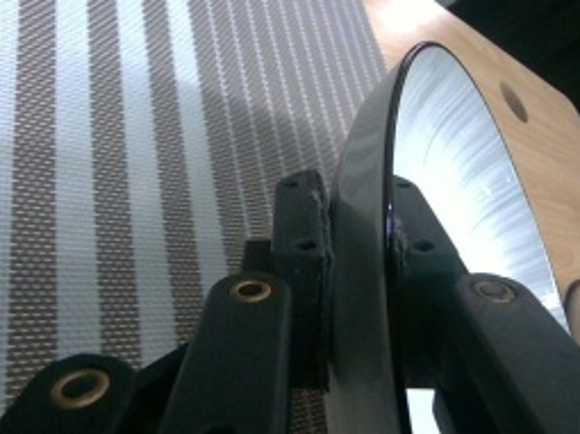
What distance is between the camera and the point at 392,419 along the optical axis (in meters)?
0.071

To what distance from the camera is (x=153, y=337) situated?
0.147m

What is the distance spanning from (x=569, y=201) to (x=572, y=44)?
4.146 feet

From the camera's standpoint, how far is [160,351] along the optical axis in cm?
14.6

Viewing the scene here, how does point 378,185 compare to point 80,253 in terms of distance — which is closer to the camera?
point 378,185

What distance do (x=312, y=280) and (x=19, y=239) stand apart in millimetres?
92

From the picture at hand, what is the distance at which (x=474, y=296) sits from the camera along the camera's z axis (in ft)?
0.233

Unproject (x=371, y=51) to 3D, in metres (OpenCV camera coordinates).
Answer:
(0.054, -0.110, 0.323)

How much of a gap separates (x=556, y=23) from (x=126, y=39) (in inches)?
62.72

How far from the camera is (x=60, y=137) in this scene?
0.501ft

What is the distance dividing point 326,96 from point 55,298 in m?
0.176

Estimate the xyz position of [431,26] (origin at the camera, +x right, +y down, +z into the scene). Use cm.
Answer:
(12.4, -16.8, 42.6)

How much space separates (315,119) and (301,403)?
0.447 ft

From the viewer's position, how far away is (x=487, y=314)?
0.220 ft

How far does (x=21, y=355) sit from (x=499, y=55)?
0.546 m

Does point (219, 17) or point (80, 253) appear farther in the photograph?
point (219, 17)

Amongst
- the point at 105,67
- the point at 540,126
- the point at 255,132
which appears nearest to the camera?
the point at 105,67

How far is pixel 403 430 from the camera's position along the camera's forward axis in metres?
0.069

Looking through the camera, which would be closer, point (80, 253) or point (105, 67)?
point (80, 253)

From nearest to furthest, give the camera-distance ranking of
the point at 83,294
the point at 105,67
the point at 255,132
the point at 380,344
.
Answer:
the point at 380,344, the point at 83,294, the point at 105,67, the point at 255,132

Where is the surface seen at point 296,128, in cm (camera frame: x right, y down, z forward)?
(0.3, -4.2, 23.4)

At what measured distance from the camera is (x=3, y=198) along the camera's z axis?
13.5cm

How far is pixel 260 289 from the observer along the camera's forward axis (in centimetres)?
7.6
